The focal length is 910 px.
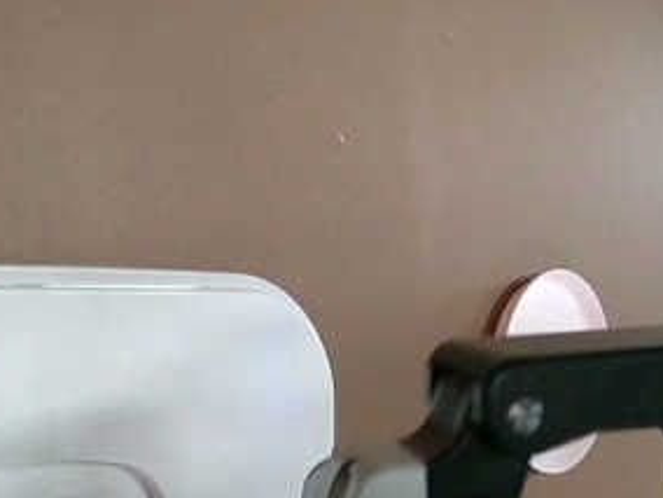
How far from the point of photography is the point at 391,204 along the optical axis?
0.691m

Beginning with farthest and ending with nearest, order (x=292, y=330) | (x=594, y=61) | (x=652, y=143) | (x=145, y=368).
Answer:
1. (x=652, y=143)
2. (x=594, y=61)
3. (x=292, y=330)
4. (x=145, y=368)

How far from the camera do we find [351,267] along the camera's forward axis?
2.155 feet

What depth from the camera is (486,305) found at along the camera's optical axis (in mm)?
772

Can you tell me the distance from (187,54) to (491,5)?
332 mm

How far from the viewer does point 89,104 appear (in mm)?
511

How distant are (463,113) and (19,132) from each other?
0.393 m

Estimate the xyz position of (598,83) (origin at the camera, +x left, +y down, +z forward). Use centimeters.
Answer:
(-26.1, -16.1, 91.7)

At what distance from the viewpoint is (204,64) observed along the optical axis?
570mm

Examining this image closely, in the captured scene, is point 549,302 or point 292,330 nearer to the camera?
point 292,330

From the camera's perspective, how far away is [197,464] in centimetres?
36.6

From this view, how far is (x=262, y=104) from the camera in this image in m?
0.602

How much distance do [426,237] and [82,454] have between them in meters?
0.432

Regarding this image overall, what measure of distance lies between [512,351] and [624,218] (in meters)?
0.836

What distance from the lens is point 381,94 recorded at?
27.04 inches

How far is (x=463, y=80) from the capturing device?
75.8 cm

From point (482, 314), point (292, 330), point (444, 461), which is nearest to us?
point (444, 461)

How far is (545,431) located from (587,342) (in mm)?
21

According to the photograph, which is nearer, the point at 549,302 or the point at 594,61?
the point at 549,302

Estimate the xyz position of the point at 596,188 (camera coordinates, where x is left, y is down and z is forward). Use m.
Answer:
(-0.257, -0.058, 0.907)

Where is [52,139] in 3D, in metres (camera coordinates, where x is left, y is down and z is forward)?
(0.154, -0.060, 0.493)

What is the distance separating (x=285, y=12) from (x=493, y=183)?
0.844ft

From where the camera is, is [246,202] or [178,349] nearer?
[178,349]
